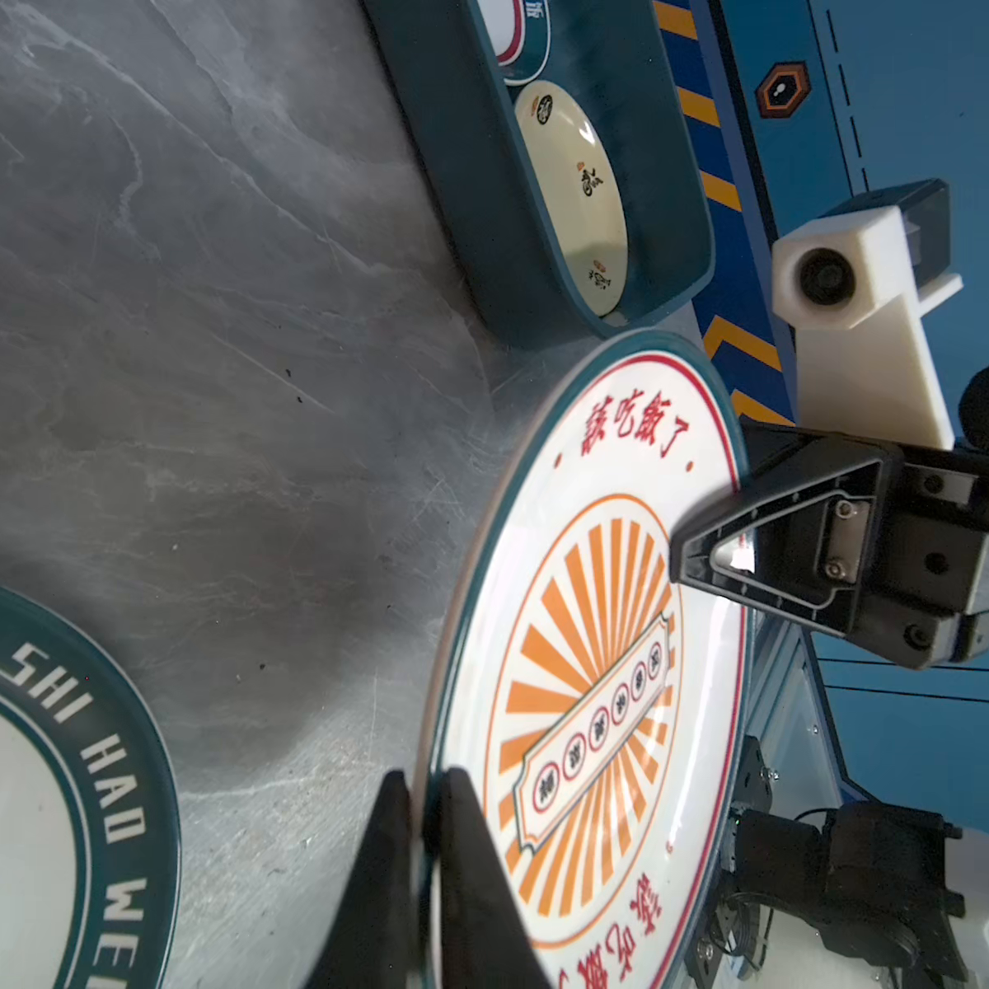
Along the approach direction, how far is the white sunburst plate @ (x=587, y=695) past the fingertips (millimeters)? Something like 48 mm.
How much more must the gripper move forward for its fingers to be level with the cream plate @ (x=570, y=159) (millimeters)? Roughly 420 mm ahead of the tips.
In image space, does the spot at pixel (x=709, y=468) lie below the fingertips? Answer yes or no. No.
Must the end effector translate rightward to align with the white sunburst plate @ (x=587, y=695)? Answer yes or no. yes
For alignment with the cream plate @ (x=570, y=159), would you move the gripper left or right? Right, that's it.
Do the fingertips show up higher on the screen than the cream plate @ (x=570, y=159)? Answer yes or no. No.
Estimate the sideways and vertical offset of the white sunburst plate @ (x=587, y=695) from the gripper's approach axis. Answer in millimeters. Go 43 mm right and 27 mm down.
